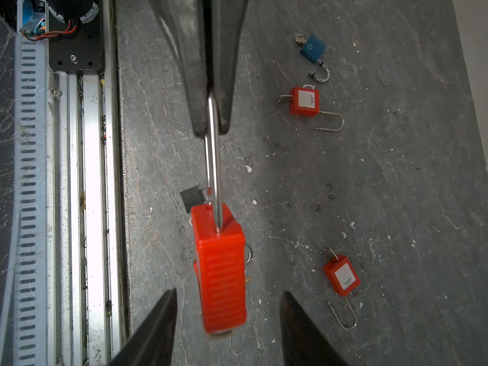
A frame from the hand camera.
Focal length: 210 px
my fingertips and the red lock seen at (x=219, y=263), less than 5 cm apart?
yes
